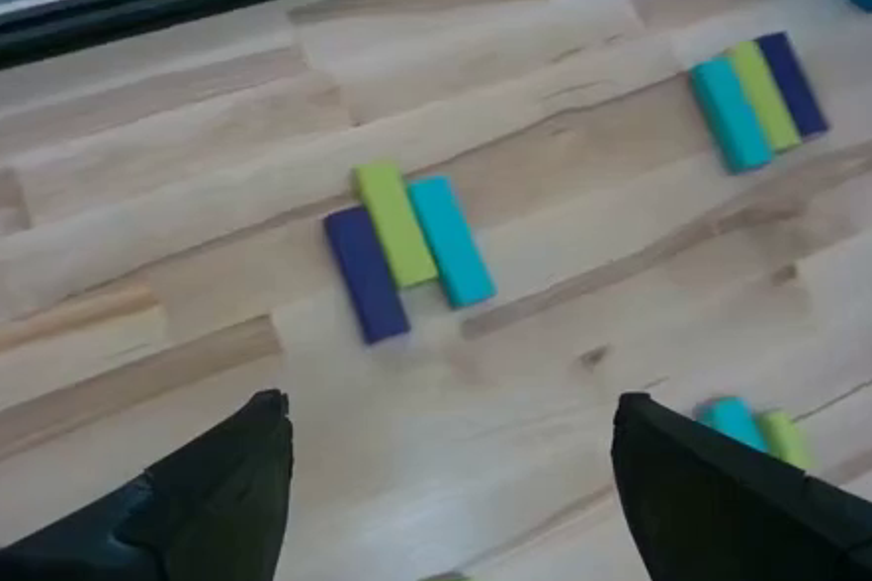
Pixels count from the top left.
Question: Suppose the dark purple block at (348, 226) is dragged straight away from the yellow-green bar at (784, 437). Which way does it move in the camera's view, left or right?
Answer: left

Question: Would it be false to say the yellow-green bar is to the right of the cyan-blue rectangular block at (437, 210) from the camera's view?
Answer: no

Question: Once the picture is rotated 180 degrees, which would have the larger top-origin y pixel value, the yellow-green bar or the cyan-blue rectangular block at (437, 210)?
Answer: the cyan-blue rectangular block

